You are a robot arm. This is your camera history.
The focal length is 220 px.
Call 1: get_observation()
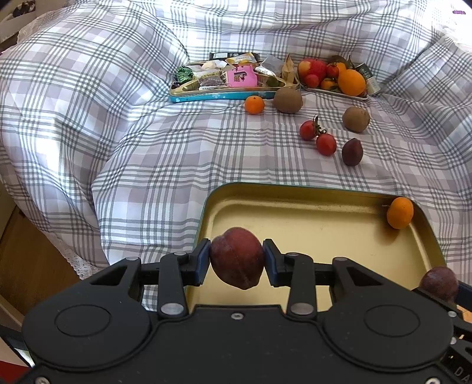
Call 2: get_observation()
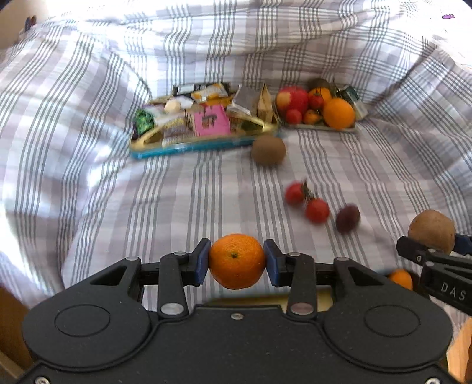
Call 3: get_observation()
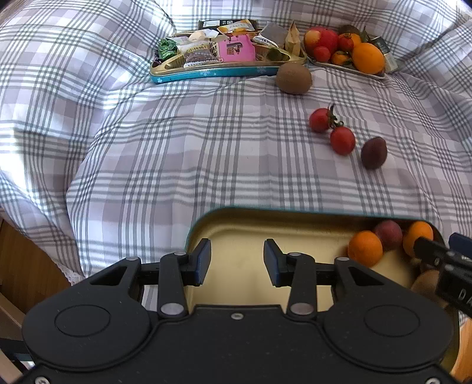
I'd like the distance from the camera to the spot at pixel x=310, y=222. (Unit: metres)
About 0.213 meters.

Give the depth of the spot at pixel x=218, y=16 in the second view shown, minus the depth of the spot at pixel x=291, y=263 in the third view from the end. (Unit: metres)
0.267 meters.

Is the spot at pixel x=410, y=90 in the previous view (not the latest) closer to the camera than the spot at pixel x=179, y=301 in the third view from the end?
No.

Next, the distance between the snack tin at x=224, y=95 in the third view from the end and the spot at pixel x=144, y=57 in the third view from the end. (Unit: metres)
About 0.223 meters.

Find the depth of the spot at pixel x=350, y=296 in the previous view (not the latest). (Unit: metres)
About 0.062 meters.

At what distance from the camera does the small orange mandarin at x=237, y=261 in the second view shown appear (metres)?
About 0.123 meters.

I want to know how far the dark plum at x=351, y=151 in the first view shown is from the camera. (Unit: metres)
About 0.304 meters.

